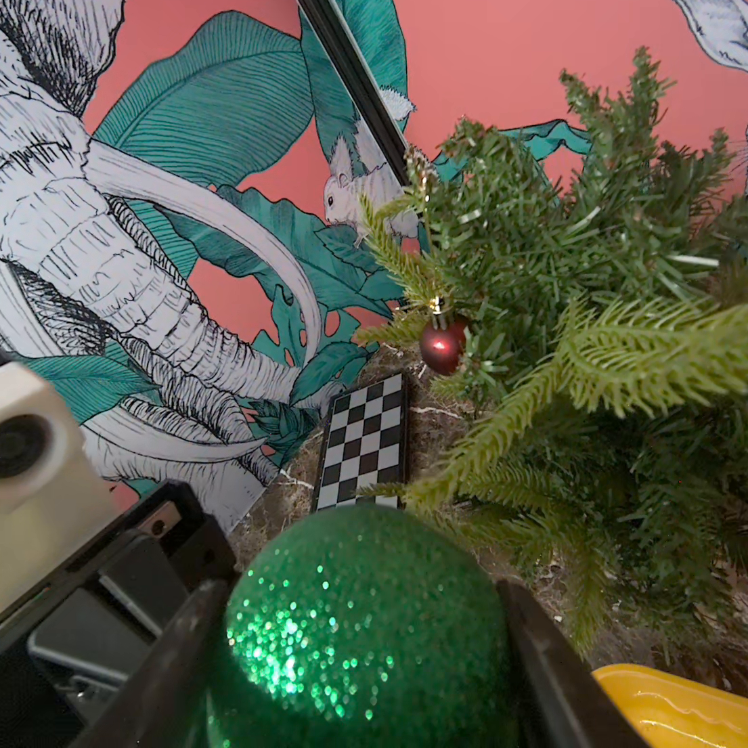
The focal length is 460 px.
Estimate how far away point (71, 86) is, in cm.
55.0
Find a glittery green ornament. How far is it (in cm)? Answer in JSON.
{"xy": [365, 648], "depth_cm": 6.4}
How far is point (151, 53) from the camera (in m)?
0.591
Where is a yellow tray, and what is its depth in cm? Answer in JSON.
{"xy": [680, 712], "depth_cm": 29.7}
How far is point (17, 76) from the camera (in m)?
0.521
